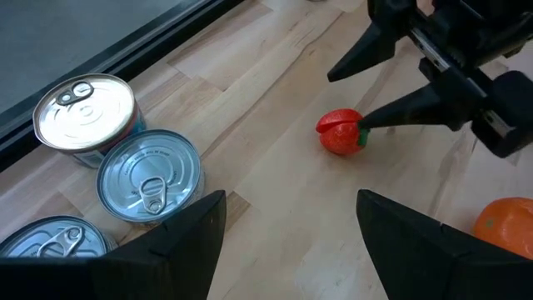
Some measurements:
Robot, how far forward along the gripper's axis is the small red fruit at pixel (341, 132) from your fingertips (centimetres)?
The small red fruit at pixel (341, 132) is 14.8 centimetres ahead.
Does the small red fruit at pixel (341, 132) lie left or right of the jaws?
From what I can see, right.
